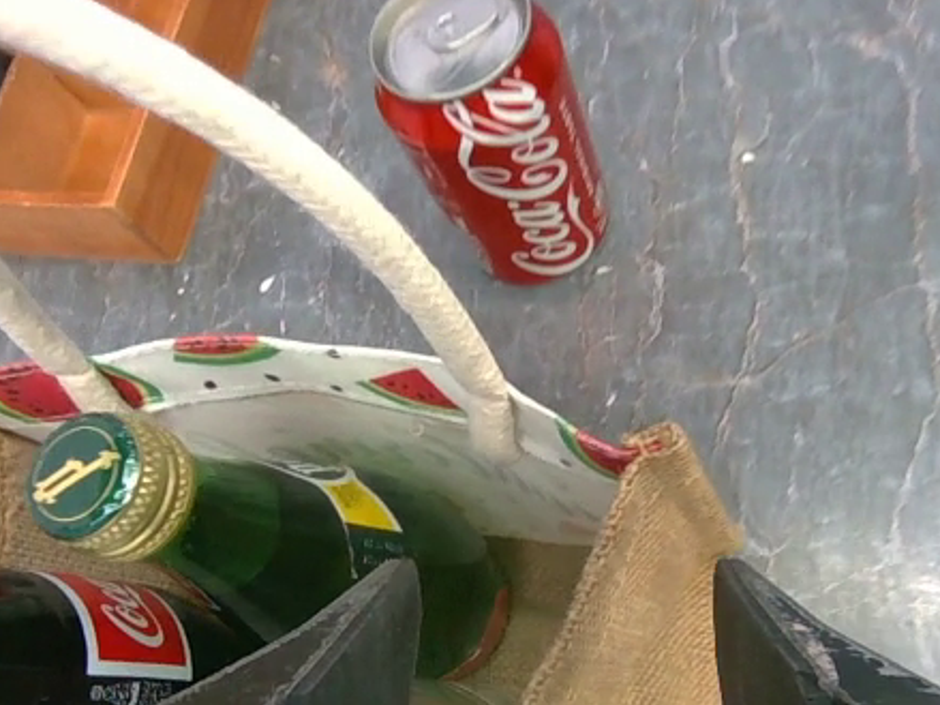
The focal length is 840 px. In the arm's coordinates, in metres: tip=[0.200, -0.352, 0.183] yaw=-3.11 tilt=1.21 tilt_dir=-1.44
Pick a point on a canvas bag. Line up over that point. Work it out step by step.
Canvas bag: at (609, 650)
Where the gripper would land: (591, 596)
Gap right in the image: about -0.001 m
Gap up in the image: about -0.008 m
Image right, in the arm's axes = (cos(yaw), sin(yaw)) = (cos(-3.11), sin(-3.11)) = (-1.000, -0.032)
Image up, in the arm's axes = (-sin(yaw), cos(yaw)) = (0.032, -1.000)
Move = gap right * image right + gap up * image up = -0.001 * (-1.000, -0.032) + (-0.008) * (0.032, -1.000) = (0.001, 0.008) m
Goal = tip + move = (0.200, -0.352) + (0.001, 0.008) = (0.201, -0.344) m
Length of the move = sqrt(0.001^2 + 0.008^2) = 0.008 m
Lined up already (within 0.02 m)? 0.008 < 0.02, so yes
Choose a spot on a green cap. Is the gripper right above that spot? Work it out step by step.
Green cap: at (114, 478)
Where the gripper would land: (591, 596)
Gap right in the image: about -0.079 m
Gap up in the image: about 0.019 m
Image right, in the arm's axes = (cos(yaw), sin(yaw)) = (cos(-3.11), sin(-3.11)) = (-1.000, -0.032)
Image up, in the arm's axes = (-sin(yaw), cos(yaw)) = (0.032, -1.000)
Move = gap right * image right + gap up * image up = -0.079 * (-1.000, -0.032) + 0.019 * (0.032, -1.000) = (0.080, -0.016) m
Goal = tip + move = (0.200, -0.352) + (0.080, -0.016) = (0.280, -0.368) m
Length of the move = sqrt(0.080^2 + (-0.016)^2) = 0.082 m
Lined up (within 0.02 m)? 0.082 >= 0.02, so no
